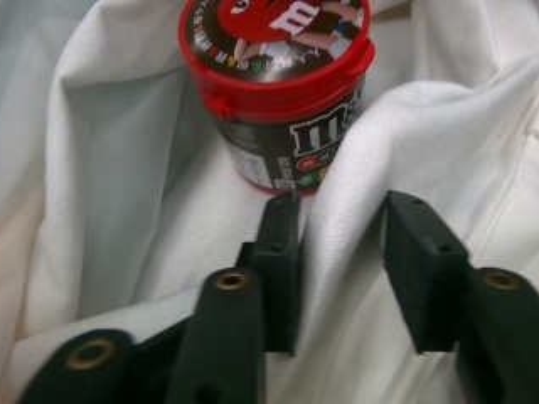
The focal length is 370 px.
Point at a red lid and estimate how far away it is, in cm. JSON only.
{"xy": [278, 54], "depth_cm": 11.0}
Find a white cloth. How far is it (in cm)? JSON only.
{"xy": [105, 207], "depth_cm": 14.6}
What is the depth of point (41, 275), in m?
0.120
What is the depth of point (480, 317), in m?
0.063
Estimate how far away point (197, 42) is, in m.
0.116
